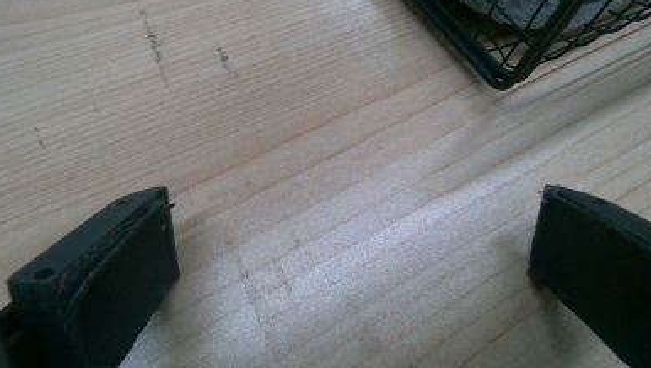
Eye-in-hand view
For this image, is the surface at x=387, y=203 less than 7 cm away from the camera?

No.

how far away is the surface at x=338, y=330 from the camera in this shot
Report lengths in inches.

About 3.6 in from the camera.

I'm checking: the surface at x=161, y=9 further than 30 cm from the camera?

No.

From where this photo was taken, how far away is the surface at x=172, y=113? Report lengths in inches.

About 4.6 in.

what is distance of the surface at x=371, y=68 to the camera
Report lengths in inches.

Close to 5.0 in.

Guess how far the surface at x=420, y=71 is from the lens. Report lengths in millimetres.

It's 127 mm away.

